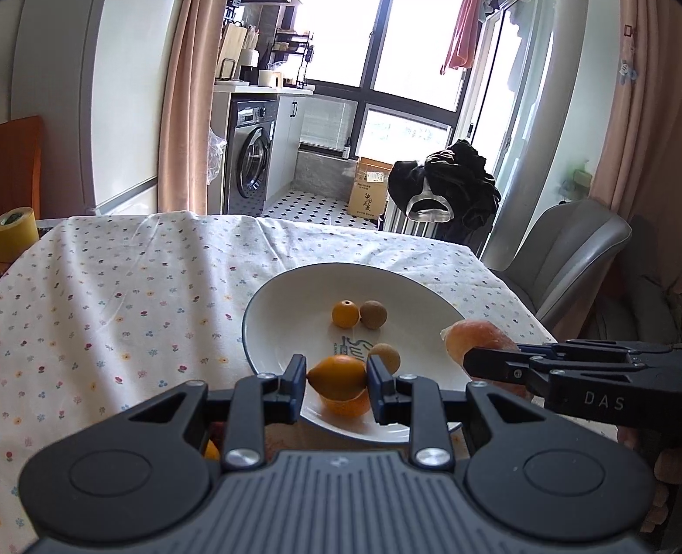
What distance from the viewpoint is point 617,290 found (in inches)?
39.79

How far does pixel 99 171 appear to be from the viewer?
27.69 inches

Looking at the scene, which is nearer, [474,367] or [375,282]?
[474,367]

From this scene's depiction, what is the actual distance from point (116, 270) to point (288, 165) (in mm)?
2375

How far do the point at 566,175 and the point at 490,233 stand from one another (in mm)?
432

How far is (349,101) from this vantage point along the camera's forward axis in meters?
2.49

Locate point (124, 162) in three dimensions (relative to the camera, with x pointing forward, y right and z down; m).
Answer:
(0.805, -0.676, -0.362)

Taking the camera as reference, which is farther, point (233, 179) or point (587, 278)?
point (233, 179)

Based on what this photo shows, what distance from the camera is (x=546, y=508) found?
0.120 feet

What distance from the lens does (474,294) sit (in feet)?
1.37

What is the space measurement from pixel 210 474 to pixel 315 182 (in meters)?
2.87

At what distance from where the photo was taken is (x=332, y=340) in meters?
0.29

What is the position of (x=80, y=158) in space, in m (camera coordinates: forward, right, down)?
(0.644, -0.729, -0.339)

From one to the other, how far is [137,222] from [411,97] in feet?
8.38

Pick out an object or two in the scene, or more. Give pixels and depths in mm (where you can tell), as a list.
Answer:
- tangerine (347, 406)
- oval yellow-orange fruit (337, 380)
- small orange fruit (344, 313): 299 mm
- white plate (272, 299): 279 mm
- grey chair (568, 256)

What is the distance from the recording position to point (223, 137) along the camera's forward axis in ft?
4.60

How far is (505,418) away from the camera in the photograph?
0.08 metres

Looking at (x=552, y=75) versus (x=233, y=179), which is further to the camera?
(x=233, y=179)
